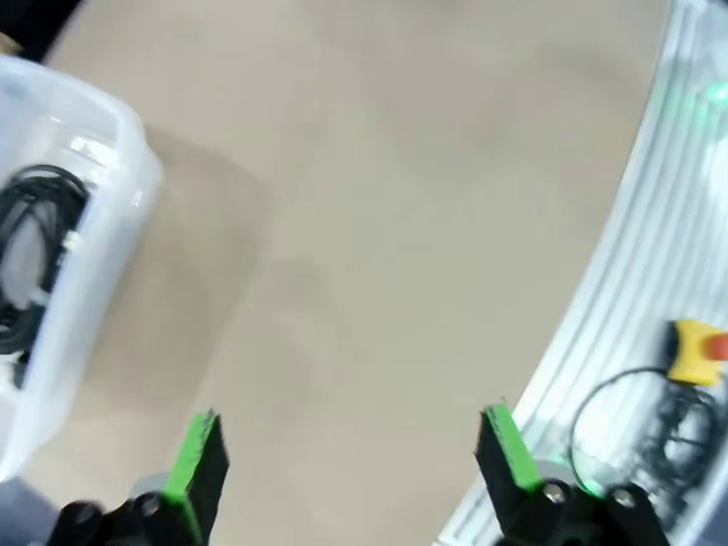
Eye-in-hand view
Let me check the distance from point 408,527 to point 724,198. Measure in centimeters.
=> approximately 65.8 centimetres
Compute the depth of point 408,527 in camera coordinates. Measure in centimeters.
=> approximately 37.9 centimetres
Is point 328,479 located more distant from the camera compared to point 724,198? Answer yes or no.
=> no
point 23,527 further than 72 centimetres from cam
Answer yes or no.
=> yes
What is the distance between the camera and point 125,24? Measure in centimeters.
=> approximately 38.7 centimetres
What's the distance to point 156,393 from the camera position? Measure in centimeters.
=> approximately 37.7 centimetres
